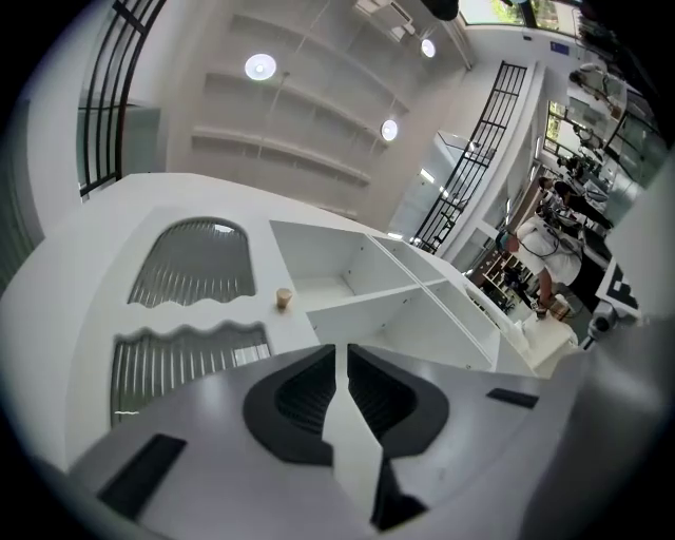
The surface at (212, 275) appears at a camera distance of 0.195 m.
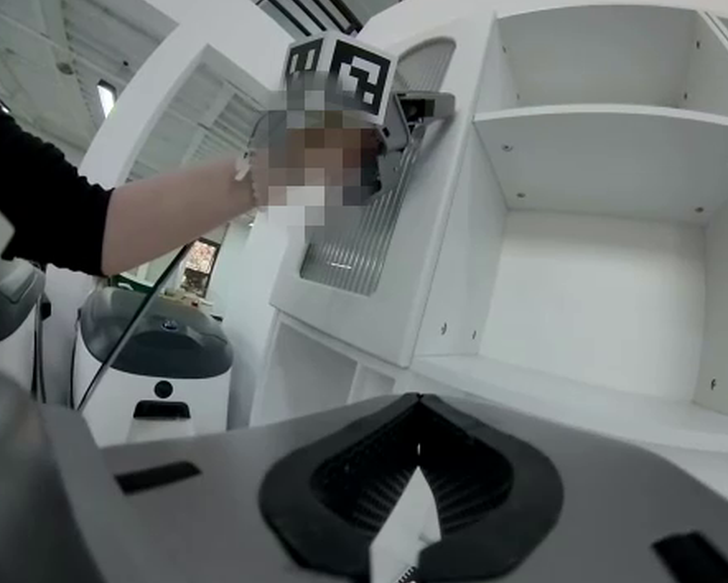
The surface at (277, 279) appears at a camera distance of 0.448 m.
